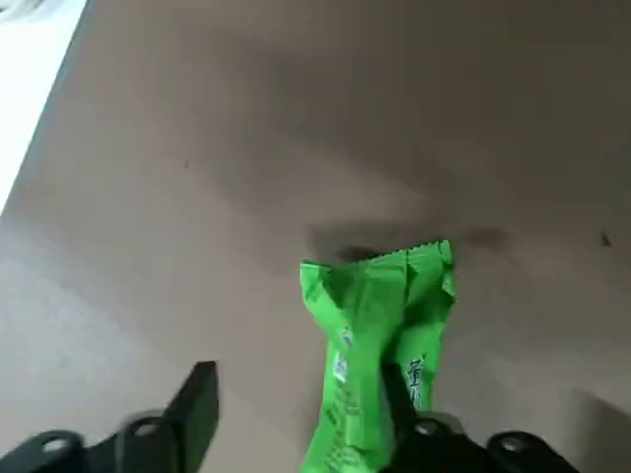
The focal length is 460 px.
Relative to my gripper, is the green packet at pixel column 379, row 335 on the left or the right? Right.
